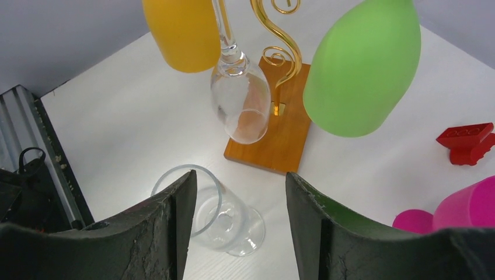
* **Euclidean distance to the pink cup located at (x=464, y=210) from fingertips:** 20.5cm
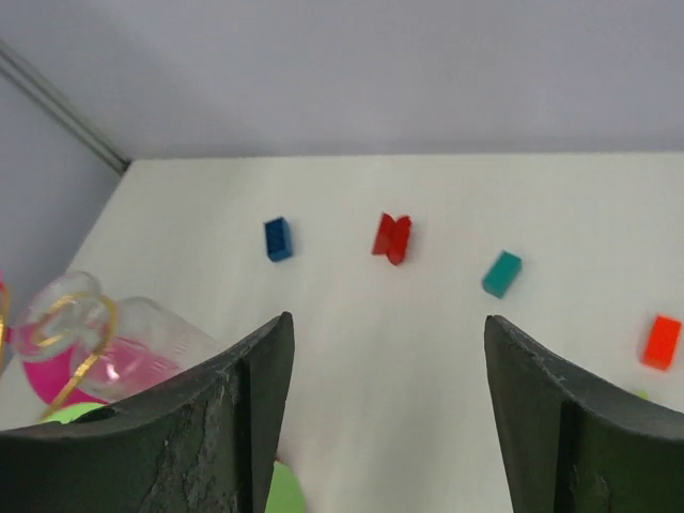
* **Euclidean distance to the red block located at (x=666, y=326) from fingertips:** 43.0cm
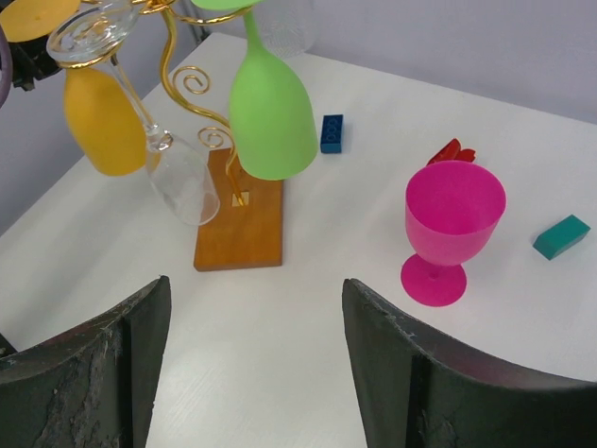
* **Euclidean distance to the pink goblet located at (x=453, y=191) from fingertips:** 31.4cm
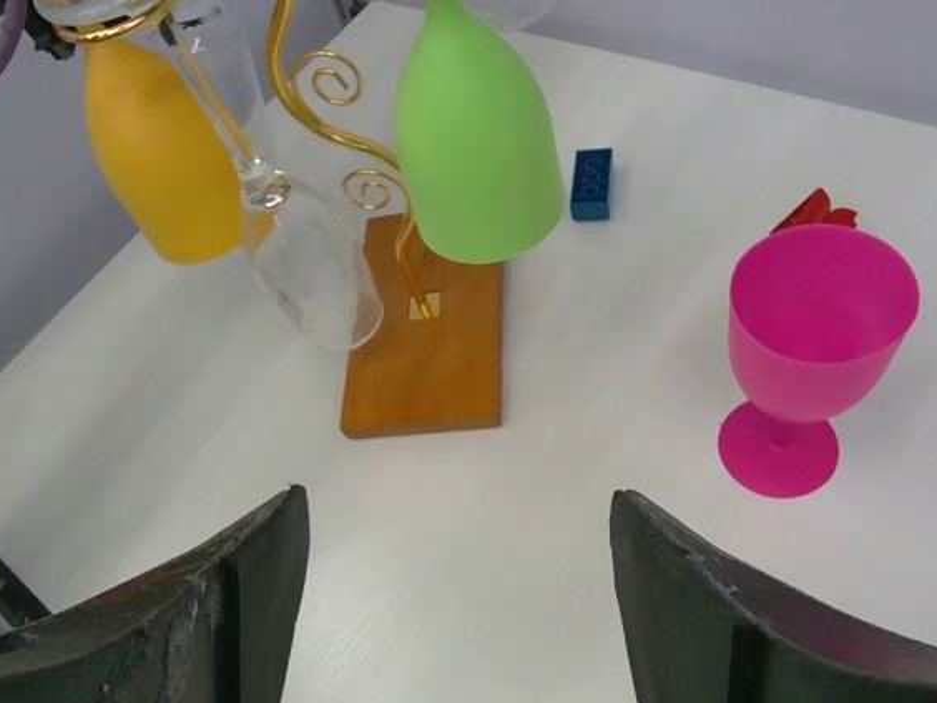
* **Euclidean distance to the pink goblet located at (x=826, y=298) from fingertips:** 30.4cm
